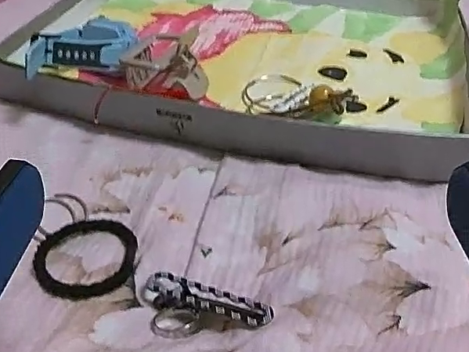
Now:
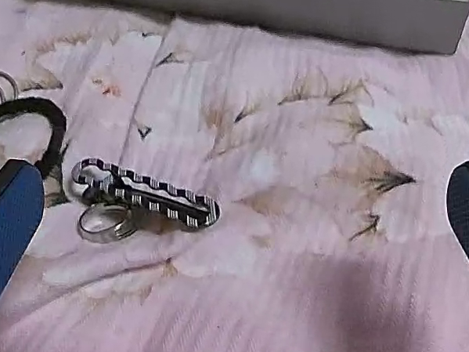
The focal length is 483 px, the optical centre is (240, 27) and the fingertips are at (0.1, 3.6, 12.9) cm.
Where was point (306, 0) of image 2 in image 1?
[339, 143]
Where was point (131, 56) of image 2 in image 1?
[190, 189]
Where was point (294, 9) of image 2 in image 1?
[328, 150]
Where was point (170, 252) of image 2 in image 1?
[233, 345]
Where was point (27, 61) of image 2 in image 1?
[95, 187]
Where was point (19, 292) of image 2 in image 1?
out of view
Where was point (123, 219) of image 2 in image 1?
[191, 321]
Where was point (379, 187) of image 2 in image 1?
[401, 293]
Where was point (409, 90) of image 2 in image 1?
[426, 215]
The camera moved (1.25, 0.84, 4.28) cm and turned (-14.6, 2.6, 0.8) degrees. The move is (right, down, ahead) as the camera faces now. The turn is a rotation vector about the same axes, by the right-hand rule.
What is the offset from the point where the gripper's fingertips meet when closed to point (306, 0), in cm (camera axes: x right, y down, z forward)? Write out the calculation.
In image 1: (339, 143)
Lens distortion: too large to triangulate
Depth: about 22.0 cm
Right of the camera = (x - centre x) * depth / focal length = (306 - 240) * 22.0 / 483 = 3.0 cm
Down from the camera = (y - centre y) * depth / focal length = (0 - 27) * 22.0 / 483 = -1.2 cm
Offset = (right, down, depth) - fingertips = (3.0, -1.2, 22.0) - (0.1, 3.6, 12.9) = (2.9, -4.8, 9.1) cm
Would closing now pinch that exact spot? no
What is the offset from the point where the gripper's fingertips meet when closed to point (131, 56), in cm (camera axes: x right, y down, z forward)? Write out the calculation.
In image 1: (190, 189)
Lens distortion: small
Without the rotation = (190, 189) rotated by (14.6, -2.6, -0.8) degrees = (172, 62)
Parallax in x = 172 - 131 = 41 px
Pixels from centre = 172 - 240 = -68 px
Depth = (focal length * move right - pixels from centre * move ahead) / parallax = (483 * 1.25 - (-68) * 4.28) / 41 = (603.75 - (-291.04)) / 41 = 894.79 / 41 = 21.8 cm
Right of the camera: about -5.1 cm
Down from the camera: about 1.4 cm
Offset = (right, down, depth) - fingertips = (-5.1, 1.4, 21.8) - (0.1, 3.6, 12.9) = (-5.2, -2.2, 8.9) cm
Would closing now pinch that exact spot? no
